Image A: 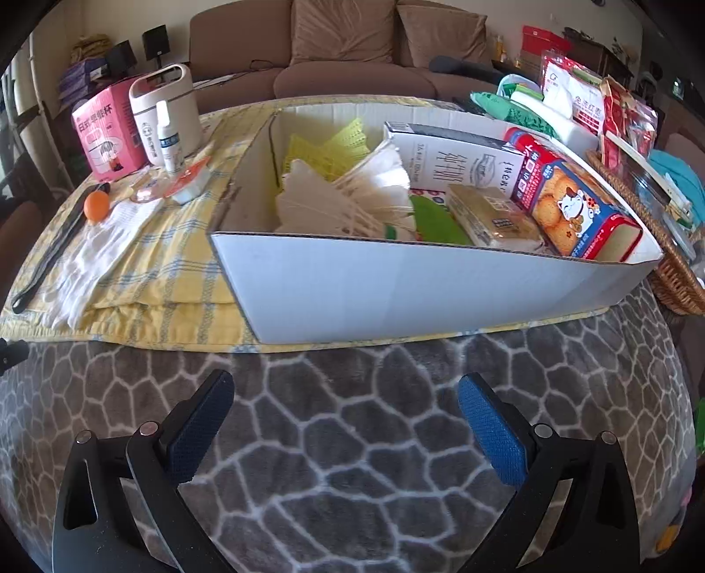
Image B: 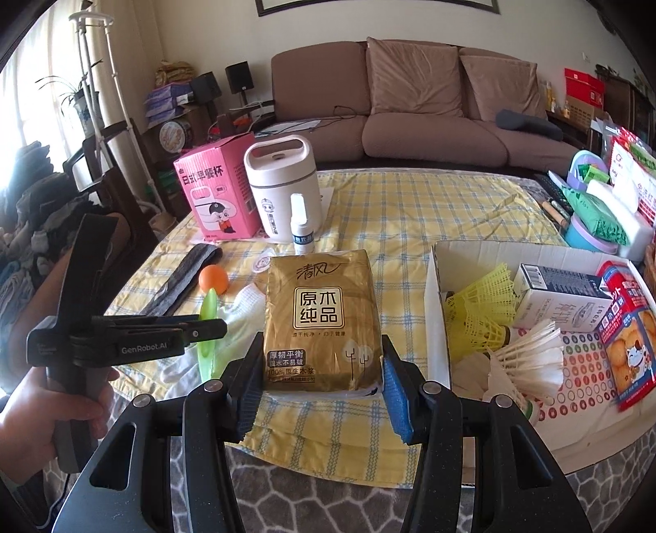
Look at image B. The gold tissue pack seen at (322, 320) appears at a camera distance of 10.8 centimeters.
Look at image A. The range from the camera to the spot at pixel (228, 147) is 30.8 centimeters.
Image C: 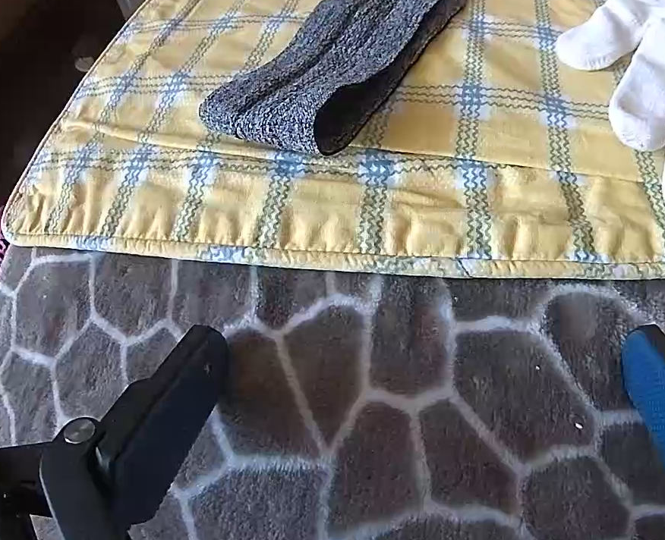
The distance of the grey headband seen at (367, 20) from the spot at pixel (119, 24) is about 79.2 centimeters.
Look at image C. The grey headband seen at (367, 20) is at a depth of 17.1 centimeters.
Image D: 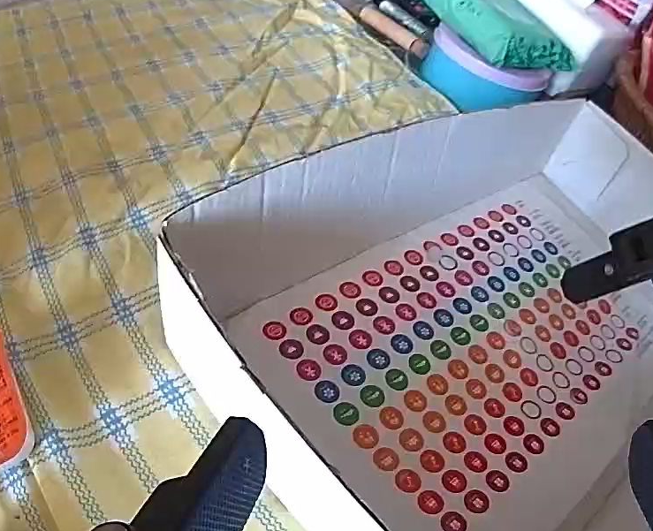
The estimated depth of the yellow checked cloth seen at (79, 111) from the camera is 32.2 centimeters.
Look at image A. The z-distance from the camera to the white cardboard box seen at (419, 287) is 9.7 centimeters.
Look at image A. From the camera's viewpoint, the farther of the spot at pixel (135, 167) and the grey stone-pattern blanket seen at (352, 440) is the spot at pixel (135, 167).
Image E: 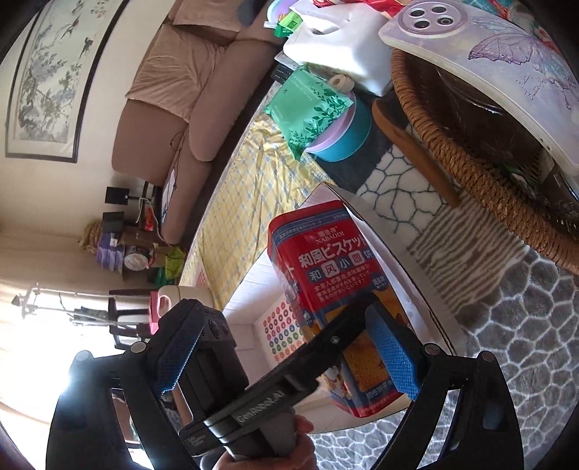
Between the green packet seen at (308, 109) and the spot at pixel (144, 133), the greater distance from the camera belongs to the spot at pixel (144, 133).
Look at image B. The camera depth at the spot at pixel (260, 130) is 116.7 centimeters.
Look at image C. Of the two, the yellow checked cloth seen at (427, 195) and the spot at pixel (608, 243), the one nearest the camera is the spot at pixel (608, 243).
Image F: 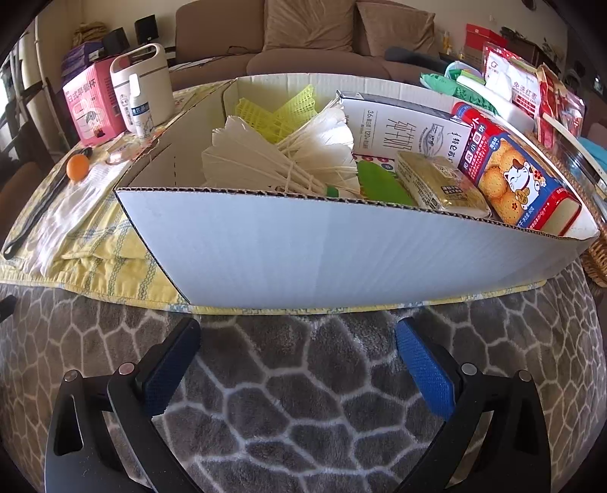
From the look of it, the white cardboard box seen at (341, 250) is 6.4 centimeters from the camera.
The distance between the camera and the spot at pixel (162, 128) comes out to 27.1 centimeters.
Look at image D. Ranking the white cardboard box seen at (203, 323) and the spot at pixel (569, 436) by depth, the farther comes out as the spot at pixel (569, 436).
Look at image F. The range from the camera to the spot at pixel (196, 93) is 37.5 centimeters.
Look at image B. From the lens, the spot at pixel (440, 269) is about 21.8 centimeters away.
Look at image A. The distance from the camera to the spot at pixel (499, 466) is 6.3 centimeters.
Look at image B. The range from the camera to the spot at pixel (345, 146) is 93.3 centimeters.
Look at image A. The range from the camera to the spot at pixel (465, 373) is 13.3 centimeters.
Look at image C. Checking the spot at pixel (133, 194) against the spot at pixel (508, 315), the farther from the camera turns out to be the spot at pixel (133, 194).
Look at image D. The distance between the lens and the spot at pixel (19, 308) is 22.9 centimeters.
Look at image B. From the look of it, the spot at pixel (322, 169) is 100.1 centimeters from the camera.
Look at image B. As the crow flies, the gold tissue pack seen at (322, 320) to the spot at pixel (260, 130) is 135.2 centimeters.
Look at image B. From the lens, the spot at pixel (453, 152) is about 83.5 centimeters away.
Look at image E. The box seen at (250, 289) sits 31.1 centimeters from the camera.
